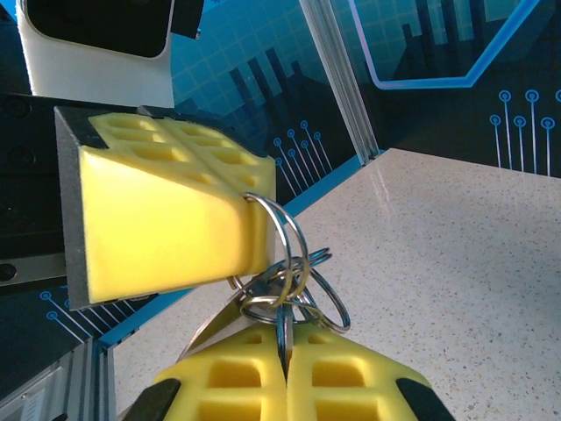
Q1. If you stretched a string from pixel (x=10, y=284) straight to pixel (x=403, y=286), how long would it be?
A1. About 0.431 m.

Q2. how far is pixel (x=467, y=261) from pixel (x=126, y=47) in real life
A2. About 0.454 m.

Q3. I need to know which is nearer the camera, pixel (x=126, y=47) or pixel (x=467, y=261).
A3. Pixel (x=126, y=47).

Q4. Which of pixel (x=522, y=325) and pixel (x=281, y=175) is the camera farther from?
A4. Pixel (x=281, y=175).

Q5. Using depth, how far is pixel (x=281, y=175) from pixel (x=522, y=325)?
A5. About 0.530 m.

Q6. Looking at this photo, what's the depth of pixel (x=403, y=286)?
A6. About 0.456 m.

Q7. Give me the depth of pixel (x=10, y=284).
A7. About 0.115 m.

